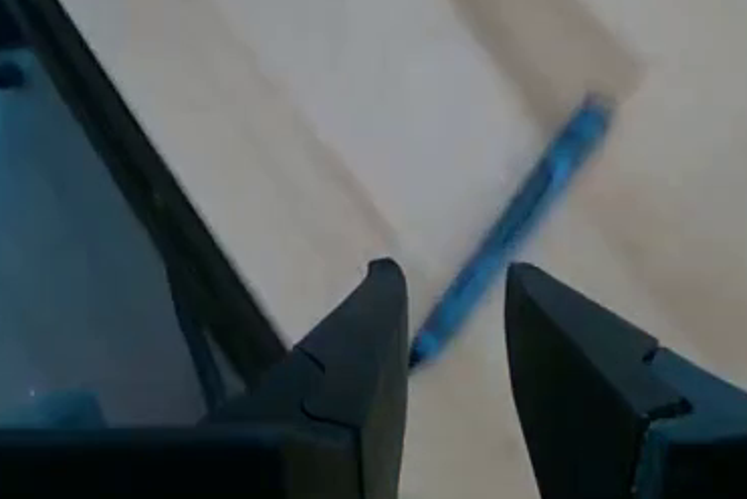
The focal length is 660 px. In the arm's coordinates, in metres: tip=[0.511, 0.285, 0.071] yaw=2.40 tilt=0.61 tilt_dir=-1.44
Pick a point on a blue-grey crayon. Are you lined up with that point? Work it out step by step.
Blue-grey crayon: at (521, 225)
Where the gripper would land if lowered straight down: (567, 253)
Gap right in the picture ~ -0.010 m
Gap up in the picture ~ 0.008 m
Picture right, in the arm's axes = (cos(yaw), sin(yaw)) = (cos(2.40), sin(2.40)) = (-0.737, 0.675)
Picture up, in the arm's axes = (-sin(yaw), cos(yaw)) = (-0.675, -0.737)
Move = gap right * picture right + gap up * picture up = -0.010 * (-0.737, 0.675) + 0.008 * (-0.675, -0.737) = (0.002, -0.013) m
New position = tip + move = (0.511, 0.285) + (0.002, -0.013) = (0.513, 0.272) m
Length of the move = sqrt(0.002**2 + (-0.013)**2) = 0.013 m
Lined up (within 0.02 m)? 0.013 < 0.02, so yes
